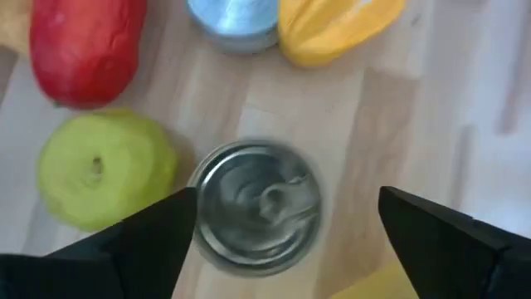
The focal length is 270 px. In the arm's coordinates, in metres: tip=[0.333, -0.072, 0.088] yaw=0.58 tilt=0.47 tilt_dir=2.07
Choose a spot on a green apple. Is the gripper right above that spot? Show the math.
Green apple: pixel (108, 161)
Where the gripper would land: (281, 194)
Gap right in the image ≈ -0.091 m
Gap up in the image ≈ 0.018 m
Image right, in the arm's axes = (cos(yaw), sin(yaw)) = (cos(0.58), sin(0.58)) = (0.836, 0.548)
Image up, in the arm's axes = (-sin(yaw), cos(yaw)) = (-0.548, 0.836)
Move = gap right × image right + gap up × image up = -0.091 × (0.836, 0.548) + 0.018 × (-0.548, 0.836) = (-0.086, -0.035) m
New position = tip + move = (0.333, -0.072) + (-0.086, -0.035) = (0.247, -0.107) m
Length of the move = √((-0.086)² + (-0.035)²) = 0.093 m
Lined up (within 0.02 m)? 0.093 ≥ 0.02, so no
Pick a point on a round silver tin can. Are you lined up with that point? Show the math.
Round silver tin can: pixel (253, 179)
Where the gripper would land: (281, 194)
Gap right in the image ≈ -0.016 m
Gap up in the image ≈ 0.008 m
Image right, in the arm's axes = (cos(yaw), sin(yaw)) = (cos(0.58), sin(0.58)) = (0.836, 0.548)
Image up, in the arm's axes = (-sin(yaw), cos(yaw)) = (-0.548, 0.836)
Move = gap right × image right + gap up × image up = -0.016 × (0.836, 0.548) + 0.008 × (-0.548, 0.836) = (-0.018, -0.002) m
New position = tip + move = (0.333, -0.072) + (-0.018, -0.002) = (0.315, -0.074) m
Length of the move = √((-0.018)² + (-0.002)²) = 0.018 m
Lined up (within 0.02 m)? 0.018 < 0.02, so yes
